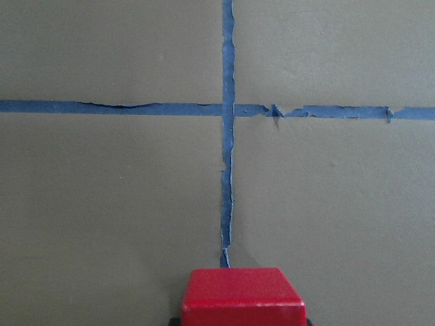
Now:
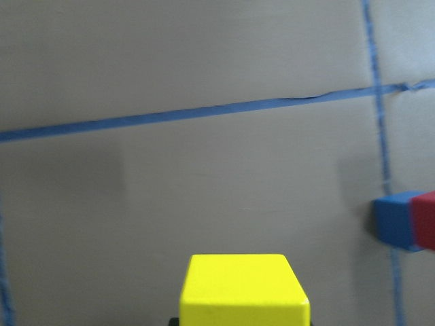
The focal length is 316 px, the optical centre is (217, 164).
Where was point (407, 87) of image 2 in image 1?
[279, 113]
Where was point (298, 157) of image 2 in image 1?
[86, 186]
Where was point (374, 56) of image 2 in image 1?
[233, 63]
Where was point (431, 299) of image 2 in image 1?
out of view
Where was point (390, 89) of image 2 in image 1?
[251, 111]
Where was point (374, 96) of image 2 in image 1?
[223, 118]
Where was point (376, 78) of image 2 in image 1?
[232, 93]
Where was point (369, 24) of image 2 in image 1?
[232, 21]
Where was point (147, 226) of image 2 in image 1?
out of view
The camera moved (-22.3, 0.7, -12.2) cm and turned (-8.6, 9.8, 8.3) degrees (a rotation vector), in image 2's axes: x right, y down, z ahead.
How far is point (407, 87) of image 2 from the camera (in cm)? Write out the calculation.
In image 1: (279, 113)
Lens distortion: small
Without the rotation = (279, 113) rotated by (8.6, -9.8, -8.3) degrees = (214, 59)
Disparity in x = 214 - 407 = -193 px
Pixels from centre = 214 - 217 = -3 px
Depth = (focal length × move right - pixels from centre × move ahead) / disparity = (316 × (-22.3) - (-3) × (-12.2)) / (-193) = (-7046.8 - 36.6) / (-193) = -7083.4 / (-193) = 36.7 cm
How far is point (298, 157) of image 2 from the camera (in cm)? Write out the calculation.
In image 1: (86, 186)
Lens distortion: small
Without the rotation = (86, 186) rotated by (8.6, -9.8, -8.3) degrees = (20, 163)
Disparity in x = 20 - 298 = -278 px
Pixels from centre = 20 - 217 = -197 px
Depth = (focal length × move right - pixels from centre × move ahead) / disparity = (316 × (-22.3) - (-197) × (-12.2)) / (-278) = (-7046.8 - 2403.4) / (-278) = -9450.2 / (-278) = 34.0 cm
